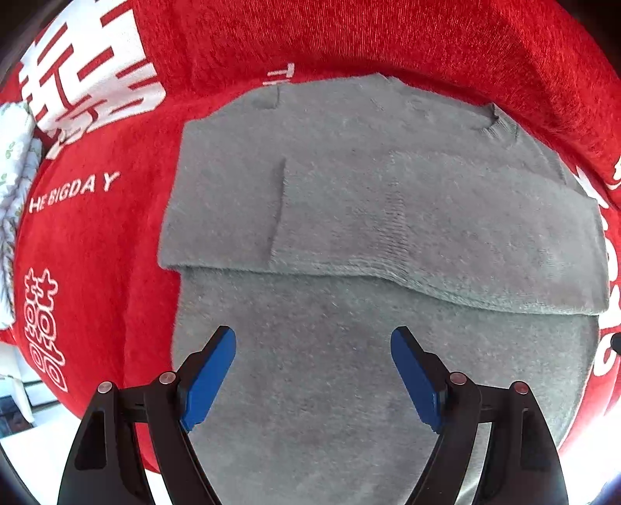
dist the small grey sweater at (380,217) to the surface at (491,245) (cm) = 8
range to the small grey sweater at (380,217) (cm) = 14
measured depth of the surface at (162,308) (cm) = 18
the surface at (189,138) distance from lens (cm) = 19
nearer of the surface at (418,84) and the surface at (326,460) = surface at (326,460)
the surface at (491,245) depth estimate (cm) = 13
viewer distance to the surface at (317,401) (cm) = 14
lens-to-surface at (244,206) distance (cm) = 16
